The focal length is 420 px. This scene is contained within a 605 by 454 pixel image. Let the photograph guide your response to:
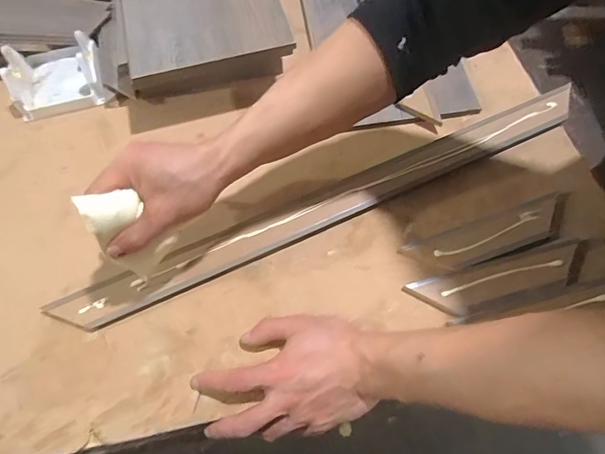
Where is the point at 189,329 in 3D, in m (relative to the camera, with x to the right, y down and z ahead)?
(-0.114, 0.103, 0.422)

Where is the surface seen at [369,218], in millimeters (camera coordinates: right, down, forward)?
(75, -9, 466)

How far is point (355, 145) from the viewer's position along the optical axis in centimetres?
51.4

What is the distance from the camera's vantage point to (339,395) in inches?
14.34

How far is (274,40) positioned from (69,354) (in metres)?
0.40

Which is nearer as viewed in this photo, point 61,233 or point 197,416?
point 197,416

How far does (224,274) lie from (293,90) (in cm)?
20.1

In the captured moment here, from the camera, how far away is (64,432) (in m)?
0.38

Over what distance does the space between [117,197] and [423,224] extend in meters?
0.31

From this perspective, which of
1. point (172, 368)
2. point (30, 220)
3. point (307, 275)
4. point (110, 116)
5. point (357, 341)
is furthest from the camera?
point (110, 116)

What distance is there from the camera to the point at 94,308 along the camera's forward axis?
0.42 meters

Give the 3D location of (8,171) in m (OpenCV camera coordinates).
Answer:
(-0.370, -0.069, 0.525)

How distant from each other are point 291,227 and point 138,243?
0.16m

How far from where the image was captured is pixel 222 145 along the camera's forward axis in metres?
0.37

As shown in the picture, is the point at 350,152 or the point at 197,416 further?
the point at 350,152

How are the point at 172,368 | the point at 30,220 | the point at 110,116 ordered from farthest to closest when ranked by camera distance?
1. the point at 110,116
2. the point at 30,220
3. the point at 172,368

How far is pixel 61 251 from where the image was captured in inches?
18.54

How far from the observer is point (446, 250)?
442mm

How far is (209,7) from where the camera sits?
1.680ft

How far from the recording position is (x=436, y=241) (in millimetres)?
447

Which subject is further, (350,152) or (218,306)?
(350,152)

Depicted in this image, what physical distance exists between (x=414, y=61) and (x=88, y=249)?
15.47 inches

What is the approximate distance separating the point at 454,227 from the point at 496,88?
0.731 ft
